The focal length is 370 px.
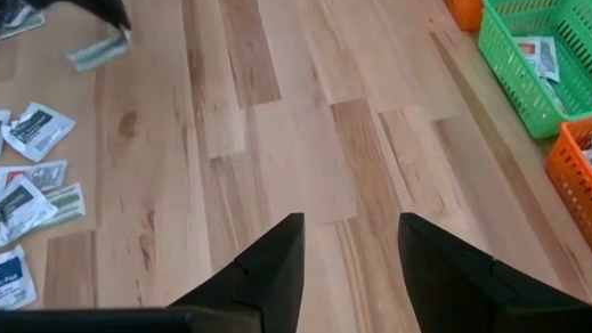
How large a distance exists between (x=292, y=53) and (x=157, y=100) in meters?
0.15

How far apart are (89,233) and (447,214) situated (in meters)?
0.30

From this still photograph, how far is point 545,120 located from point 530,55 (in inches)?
4.02

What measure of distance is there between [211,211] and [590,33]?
403 millimetres

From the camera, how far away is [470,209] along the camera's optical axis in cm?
30.8

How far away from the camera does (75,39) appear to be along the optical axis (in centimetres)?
42.8

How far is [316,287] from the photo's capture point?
0.29 m

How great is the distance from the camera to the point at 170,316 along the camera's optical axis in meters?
0.04

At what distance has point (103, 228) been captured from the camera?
1.061ft

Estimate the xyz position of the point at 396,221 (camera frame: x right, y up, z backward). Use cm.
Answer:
(8.5, -4.7, -30.8)

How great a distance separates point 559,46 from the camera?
14.77 inches

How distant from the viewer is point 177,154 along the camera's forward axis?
0.35 m

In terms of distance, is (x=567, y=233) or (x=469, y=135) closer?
(x=567, y=233)

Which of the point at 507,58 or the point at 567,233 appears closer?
the point at 567,233

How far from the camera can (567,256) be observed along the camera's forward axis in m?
0.28

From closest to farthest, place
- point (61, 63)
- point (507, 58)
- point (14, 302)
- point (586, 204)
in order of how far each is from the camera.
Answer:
point (586, 204), point (14, 302), point (507, 58), point (61, 63)

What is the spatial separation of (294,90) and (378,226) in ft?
0.53

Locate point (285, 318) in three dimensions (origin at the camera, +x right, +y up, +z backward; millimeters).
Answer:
(-2, -31, -77)

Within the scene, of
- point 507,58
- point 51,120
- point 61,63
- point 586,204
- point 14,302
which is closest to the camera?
point 586,204

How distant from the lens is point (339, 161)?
338mm

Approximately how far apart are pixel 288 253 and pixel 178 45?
0.39m

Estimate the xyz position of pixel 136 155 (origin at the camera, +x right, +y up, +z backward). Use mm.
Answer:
(-148, 10, -354)

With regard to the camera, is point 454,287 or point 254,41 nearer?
point 454,287
